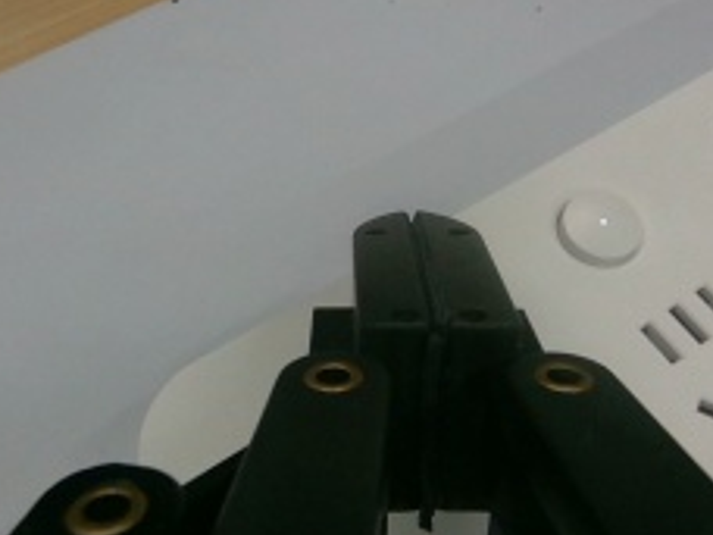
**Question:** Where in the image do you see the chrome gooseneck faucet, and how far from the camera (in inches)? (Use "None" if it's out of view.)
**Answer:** None

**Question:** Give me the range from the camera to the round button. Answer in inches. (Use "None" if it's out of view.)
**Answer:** approximately 4.7 inches

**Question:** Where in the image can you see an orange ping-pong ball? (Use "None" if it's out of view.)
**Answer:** None

